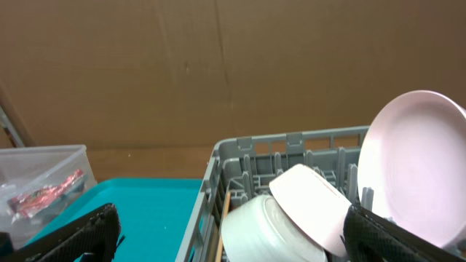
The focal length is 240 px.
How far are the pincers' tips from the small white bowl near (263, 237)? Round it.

Around 5 in.

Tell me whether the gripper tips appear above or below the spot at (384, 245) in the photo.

Above.

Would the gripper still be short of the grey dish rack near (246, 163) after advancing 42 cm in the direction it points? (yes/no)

No.

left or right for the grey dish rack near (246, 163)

Right.

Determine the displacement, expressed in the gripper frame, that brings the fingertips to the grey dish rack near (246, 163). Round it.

1 in to the right; 7 in down; 13 in forward.

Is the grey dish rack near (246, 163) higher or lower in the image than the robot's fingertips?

Higher.

